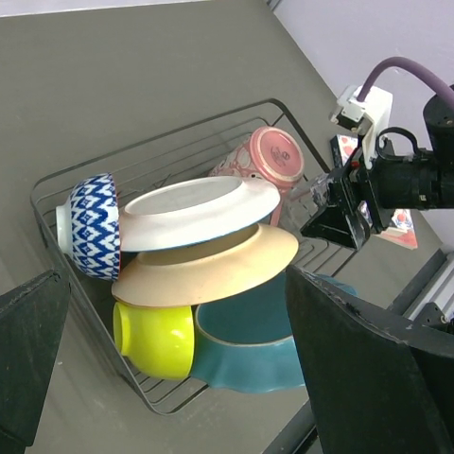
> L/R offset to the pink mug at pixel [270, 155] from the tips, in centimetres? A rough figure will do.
Just about 12cm right.
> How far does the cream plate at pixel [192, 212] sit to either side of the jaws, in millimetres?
16mm right, more or less.
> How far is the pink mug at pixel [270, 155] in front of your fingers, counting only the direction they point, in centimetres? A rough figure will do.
Close to 29cm.
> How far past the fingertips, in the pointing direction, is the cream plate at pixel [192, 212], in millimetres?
Around 153mm forward.
